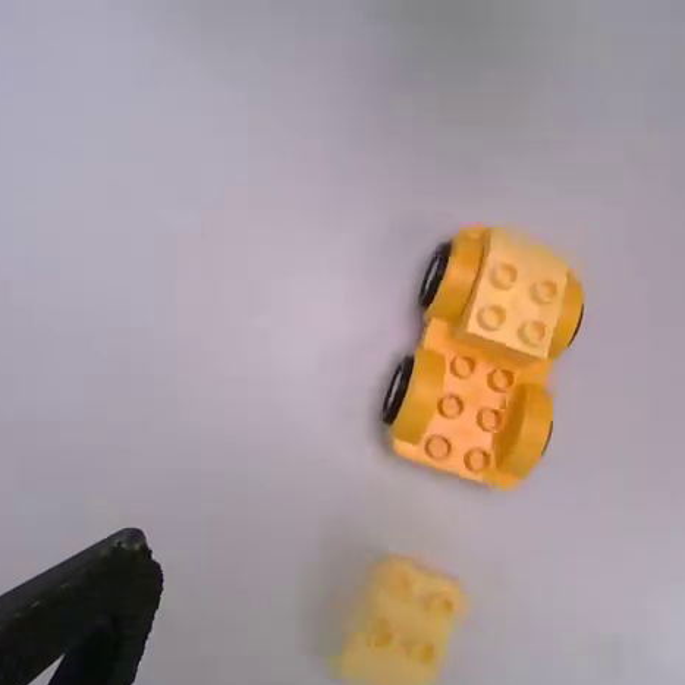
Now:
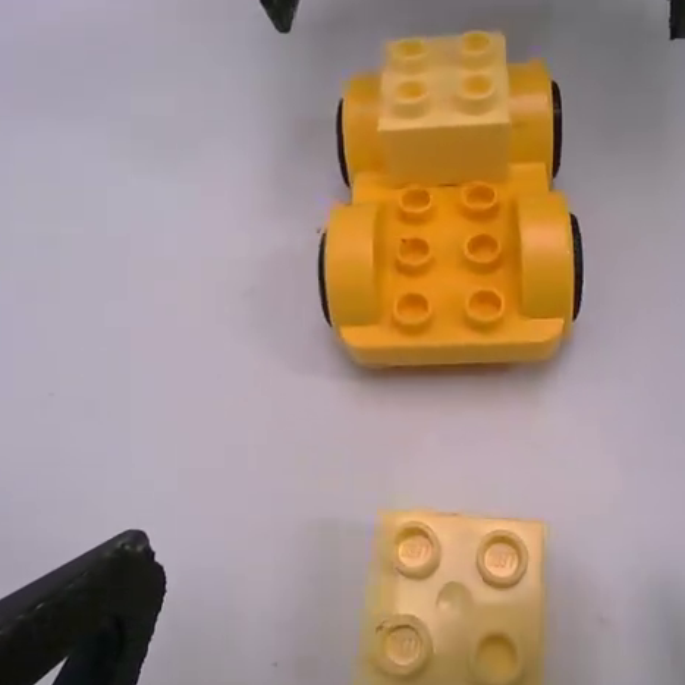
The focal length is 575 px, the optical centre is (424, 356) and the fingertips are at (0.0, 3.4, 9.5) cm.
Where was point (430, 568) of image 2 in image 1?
[404, 600]
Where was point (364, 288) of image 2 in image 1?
[420, 423]
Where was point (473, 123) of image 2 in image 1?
[523, 350]
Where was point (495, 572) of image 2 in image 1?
[435, 612]
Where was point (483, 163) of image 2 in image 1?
[517, 361]
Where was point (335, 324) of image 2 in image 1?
[391, 432]
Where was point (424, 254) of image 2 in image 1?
[458, 408]
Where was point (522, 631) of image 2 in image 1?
[438, 642]
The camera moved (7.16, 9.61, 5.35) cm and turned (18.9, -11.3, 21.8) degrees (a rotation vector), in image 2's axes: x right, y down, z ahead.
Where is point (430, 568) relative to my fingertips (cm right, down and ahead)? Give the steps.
Match in image 1: (404, 600)
Lens distortion: small
Corrected for the turn = (404, 600) rotated by (-18.9, 11.3, -21.8) degrees = (686, 843)
Disparity in y = 843 - 568 = 275 px
Pixels from centre = 843 - 356 = 487 px
Depth = (focal length * move down - pixels from centre * move ahead) / disparity = (575 * 9.61 - 487 * 5.35) / 275 = (5525.75 - 2605.45) / 275 = 2920.3 / 275 = 10.6 cm
Right of the camera = (x - centre x) * depth / focal length = (430 - 424) * 10.6 / 575 = 0.1 cm
Down from the camera = (y - centre y) * depth / focal length = (568 - 356) * 10.6 / 575 = 3.9 cm
From the fingertips = (right, down, depth) - fingertips = (0.1, 3.9, 10.6) - (0.0, 3.4, 9.5) = (0.1, 0.5, 1.1) cm
If I closed now, would that point be between the fingertips? maybe
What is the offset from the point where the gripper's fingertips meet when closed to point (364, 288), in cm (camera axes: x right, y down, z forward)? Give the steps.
Match in image 1: (420, 423)
Lens distortion: small
Corrected for the turn = (420, 423) rotated by (-18.9, 11.3, -21.8) degrees = (606, 604)
Disparity in y = 604 - 288 = 316 px
Pixels from centre = 604 - 356 = 248 px
Depth = (focal length * move down - pixels from centre * move ahead) / disparity = (575 * 9.61 - 248 * 5.35) / 316 = (5525.75 - 1326.8) / 316 = 4198.95 / 316 = 13.3 cm
Right of the camera = (x - centre x) * depth / focal length = (364 - 424) * 13.3 / 575 = -1.4 cm
Down from the camera = (y - centre y) * depth / focal length = (288 - 356) * 13.3 / 575 = -1.6 cm
From the fingertips = (right, down, depth) - fingertips = (-1.4, -1.6, 13.3) - (0.0, 3.4, 9.5) = (-1.4, -5.0, 3.8) cm
If I closed now, would that point be between the fingertips? no
